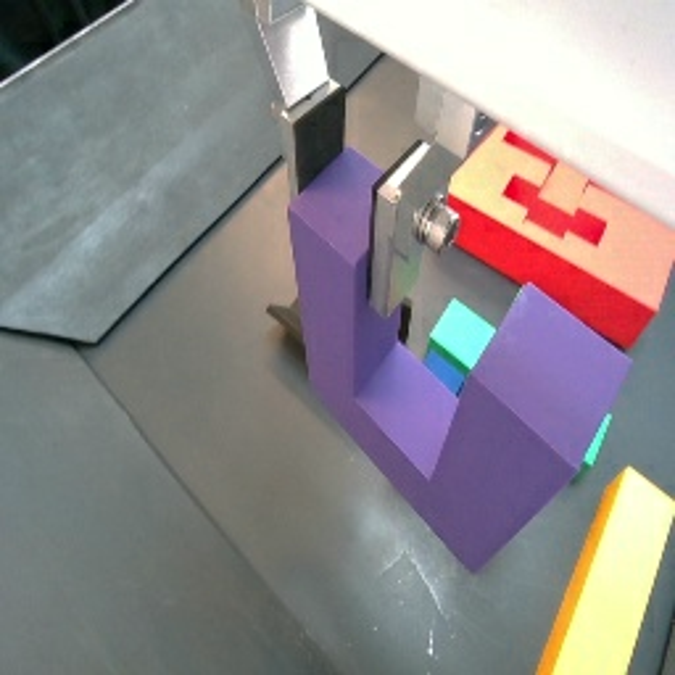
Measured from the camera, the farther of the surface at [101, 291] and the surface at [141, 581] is the surface at [101, 291].
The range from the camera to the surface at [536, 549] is 13.6 in.
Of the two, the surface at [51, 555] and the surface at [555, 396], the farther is the surface at [51, 555].
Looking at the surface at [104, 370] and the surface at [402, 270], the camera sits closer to the surface at [402, 270].
